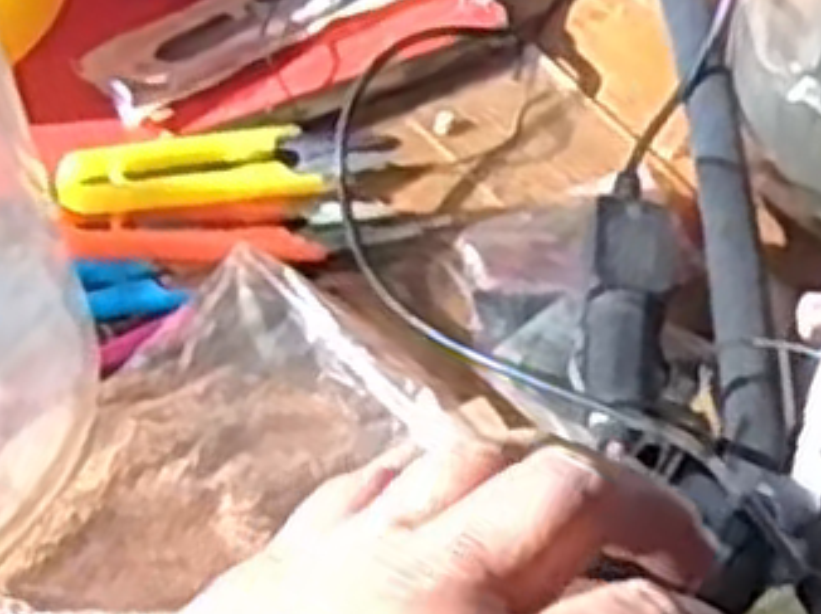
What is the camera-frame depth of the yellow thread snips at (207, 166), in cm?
48.2
